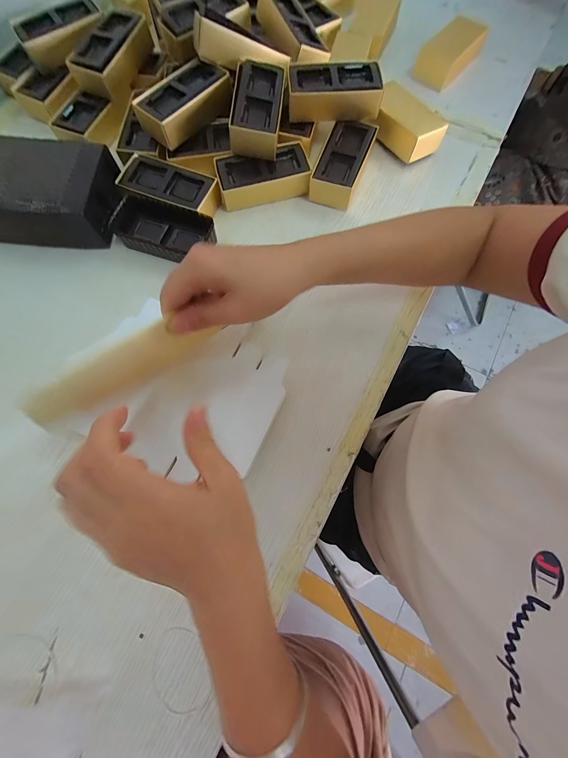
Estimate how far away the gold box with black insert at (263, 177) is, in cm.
35.8
